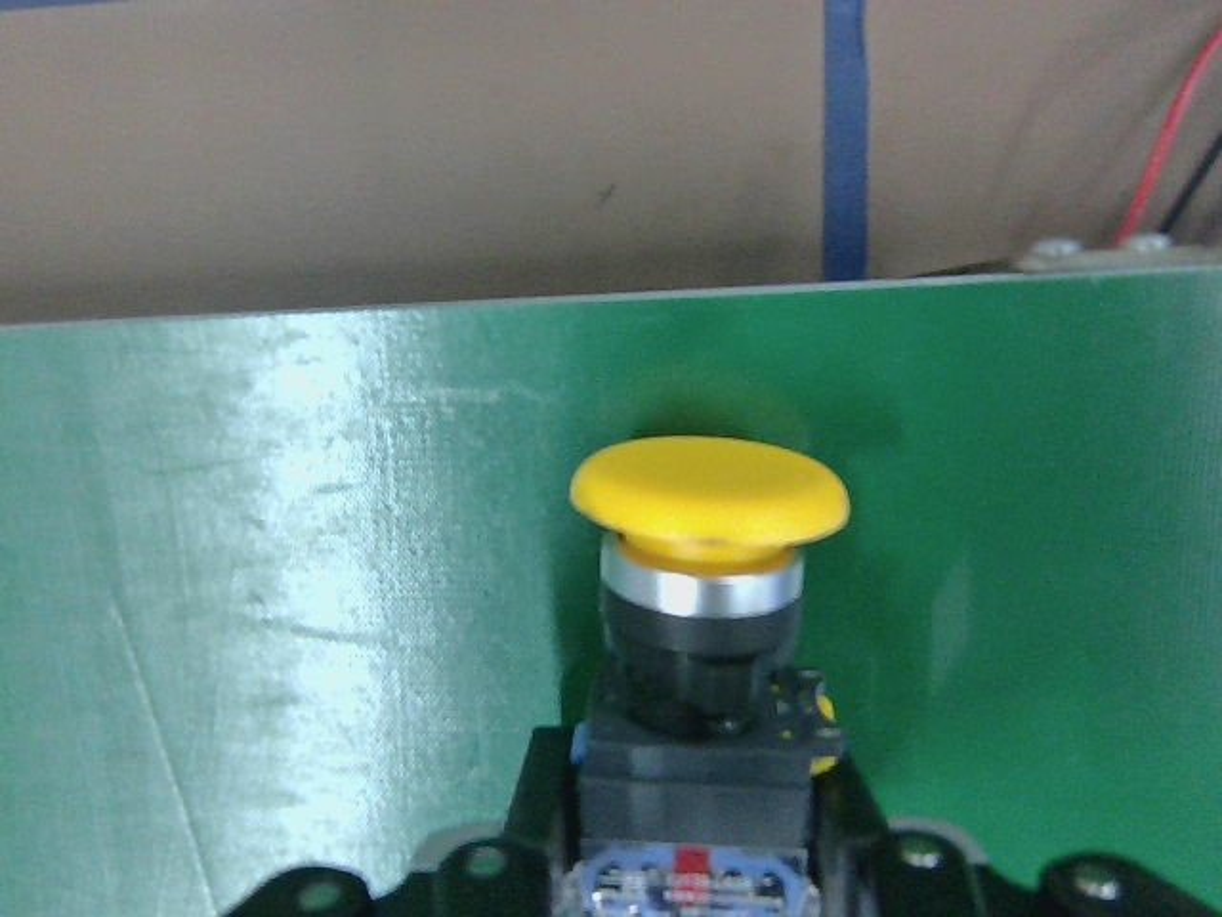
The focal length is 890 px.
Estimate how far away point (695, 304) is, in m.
0.146
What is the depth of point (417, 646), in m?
0.158
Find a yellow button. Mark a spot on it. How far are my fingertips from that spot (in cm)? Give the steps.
Where the fingertips would meet: at (680, 778), depth ~ 16.0 cm
Yellow button: at (697, 505), depth ~ 12.3 cm
Forward = object depth - fingertip depth = 12.3 - 16.0 = -3.7 cm
Right of the fingertips ~ 0.0 cm
Down from the fingertips ~ -5.1 cm
Total distance = sqrt(forward**2 + right**2 + down**2) = sqrt((-3.7)**2 + 0.0**2 + (-5.1)**2) = 6.3 cm
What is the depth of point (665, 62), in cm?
20.8
